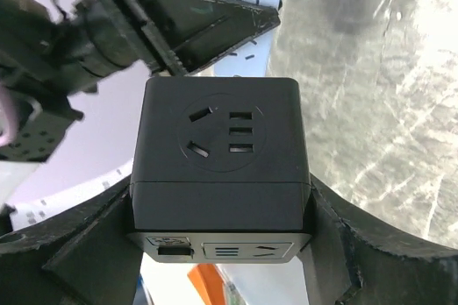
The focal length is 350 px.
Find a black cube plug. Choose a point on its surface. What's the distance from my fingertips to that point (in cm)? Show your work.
Where the fingertips would meet: at (223, 174), depth ≈ 14.9 cm
Black cube plug: at (218, 152), depth ≈ 11.5 cm
Ahead = object depth - fingertip depth = 11.5 - 14.9 = -3.4 cm
Right of the fingertips ≈ 0.0 cm
Down from the fingertips ≈ -1.1 cm
Distance = √(ahead² + right² + down²) = √((-3.4)² + 0.0² + (-1.1)²) = 3.6 cm
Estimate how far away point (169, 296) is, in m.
1.801
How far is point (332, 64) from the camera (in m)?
0.330
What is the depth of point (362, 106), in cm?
31.6
